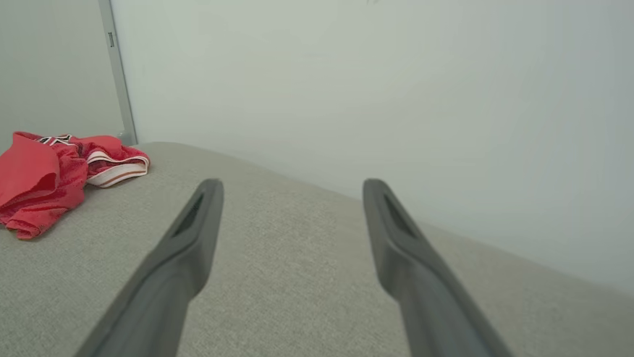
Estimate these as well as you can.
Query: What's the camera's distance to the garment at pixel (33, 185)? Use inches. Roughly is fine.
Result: The depth is 15 in.
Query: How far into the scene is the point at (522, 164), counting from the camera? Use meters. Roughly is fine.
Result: The camera is 0.51 m from the point at (522, 164).
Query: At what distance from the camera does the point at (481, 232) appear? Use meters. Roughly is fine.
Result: About 0.57 m from the camera.
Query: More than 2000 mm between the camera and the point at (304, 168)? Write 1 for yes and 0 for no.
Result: 0
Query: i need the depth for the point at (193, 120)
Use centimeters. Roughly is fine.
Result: Around 84 cm.
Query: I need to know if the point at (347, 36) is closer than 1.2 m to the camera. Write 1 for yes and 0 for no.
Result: 1
